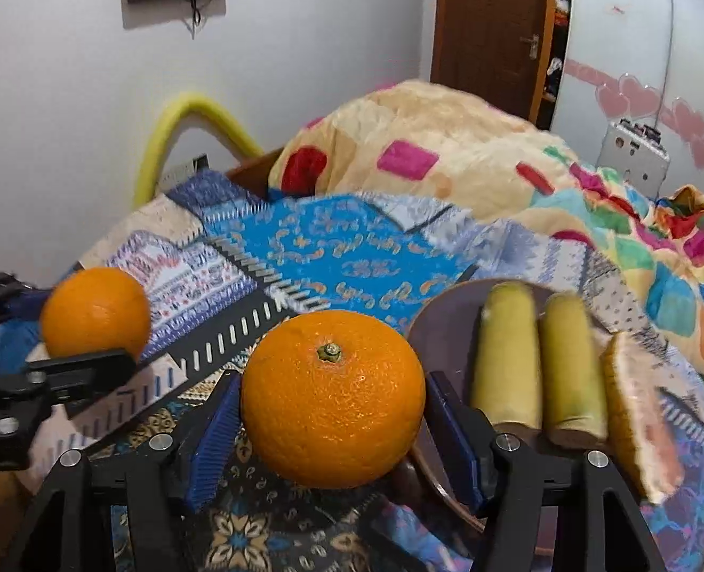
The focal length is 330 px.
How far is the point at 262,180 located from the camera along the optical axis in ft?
2.158

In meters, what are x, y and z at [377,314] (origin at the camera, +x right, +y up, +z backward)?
(0.018, -0.020, -0.224)

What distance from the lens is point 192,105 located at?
3.102 ft

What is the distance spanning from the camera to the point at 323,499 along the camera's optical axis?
132 mm

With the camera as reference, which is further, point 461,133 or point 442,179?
point 461,133

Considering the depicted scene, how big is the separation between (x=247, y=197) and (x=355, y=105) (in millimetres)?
311

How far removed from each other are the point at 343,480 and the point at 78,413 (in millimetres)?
176

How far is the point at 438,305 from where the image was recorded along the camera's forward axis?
21.0 cm

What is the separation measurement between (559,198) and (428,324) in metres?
0.371

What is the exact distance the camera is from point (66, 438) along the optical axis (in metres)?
0.124

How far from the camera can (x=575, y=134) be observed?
55.09 inches

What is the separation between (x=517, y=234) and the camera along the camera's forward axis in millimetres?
372

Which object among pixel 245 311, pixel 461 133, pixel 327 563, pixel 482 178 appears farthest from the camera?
pixel 461 133

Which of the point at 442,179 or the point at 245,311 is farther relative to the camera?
the point at 442,179

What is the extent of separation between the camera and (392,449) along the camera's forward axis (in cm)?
8.7

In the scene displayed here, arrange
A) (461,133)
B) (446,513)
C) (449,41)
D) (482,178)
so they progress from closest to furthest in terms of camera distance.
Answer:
(446,513) < (482,178) < (461,133) < (449,41)

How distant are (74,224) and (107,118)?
1.196ft

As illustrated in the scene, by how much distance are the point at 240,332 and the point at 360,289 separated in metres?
0.091

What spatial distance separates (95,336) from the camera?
0.350 feet

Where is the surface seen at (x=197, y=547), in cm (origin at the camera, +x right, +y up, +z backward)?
(-6.9, -12.0, -10.3)

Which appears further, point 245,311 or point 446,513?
point 245,311

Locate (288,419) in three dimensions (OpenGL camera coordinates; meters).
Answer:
(-0.017, -0.037, -0.084)

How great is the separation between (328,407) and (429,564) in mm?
105
